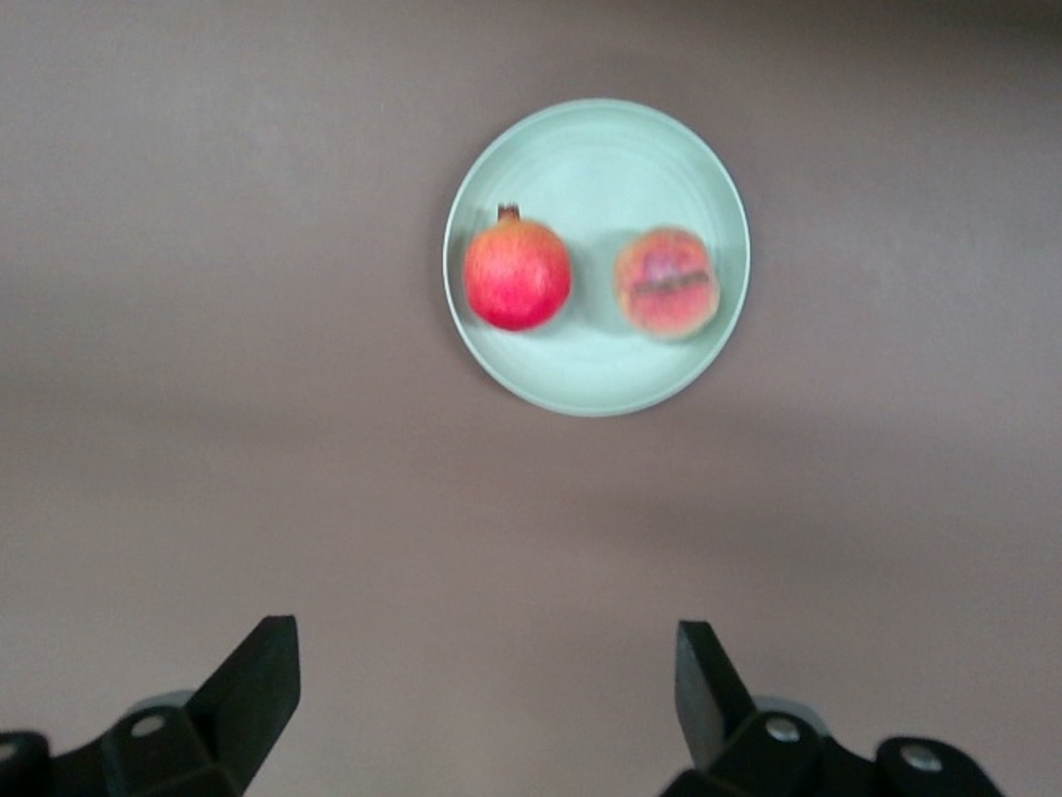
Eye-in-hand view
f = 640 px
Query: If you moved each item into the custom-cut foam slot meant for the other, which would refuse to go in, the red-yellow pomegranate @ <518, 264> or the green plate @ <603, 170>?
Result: The green plate.
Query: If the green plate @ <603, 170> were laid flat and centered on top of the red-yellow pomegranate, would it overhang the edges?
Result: Yes.
